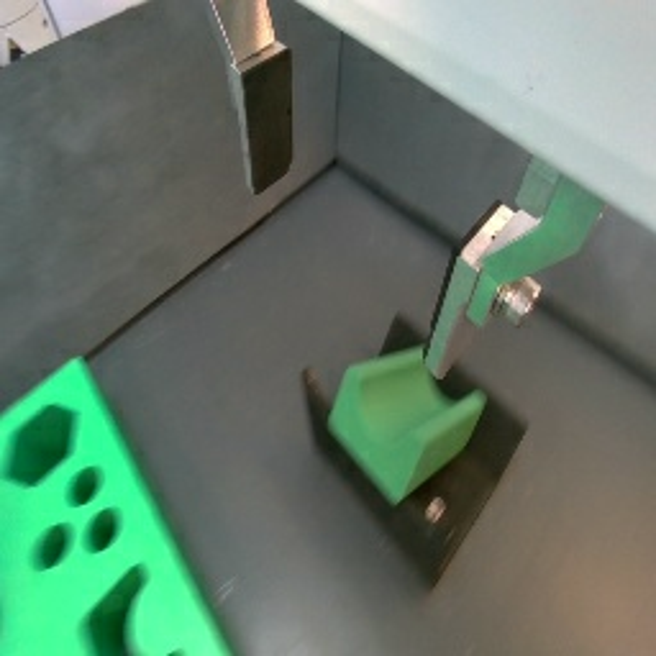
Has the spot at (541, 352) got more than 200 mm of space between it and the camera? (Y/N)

Y

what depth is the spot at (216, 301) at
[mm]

422

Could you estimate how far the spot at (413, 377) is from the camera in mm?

299

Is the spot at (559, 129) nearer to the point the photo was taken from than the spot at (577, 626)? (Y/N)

Y

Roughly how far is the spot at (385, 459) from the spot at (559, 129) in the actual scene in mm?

190

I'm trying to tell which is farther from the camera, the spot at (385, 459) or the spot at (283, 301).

spot at (283, 301)

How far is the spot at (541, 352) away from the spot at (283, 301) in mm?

245

